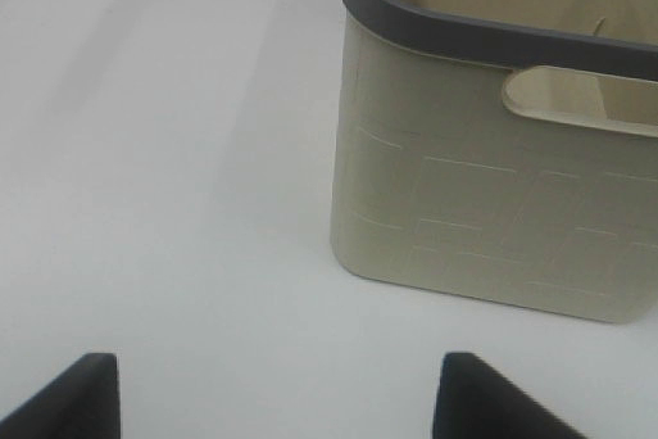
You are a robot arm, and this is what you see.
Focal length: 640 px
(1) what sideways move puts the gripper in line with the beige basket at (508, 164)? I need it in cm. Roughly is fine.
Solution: 11 cm to the right
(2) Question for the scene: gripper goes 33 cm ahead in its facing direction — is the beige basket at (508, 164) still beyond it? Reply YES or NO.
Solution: NO
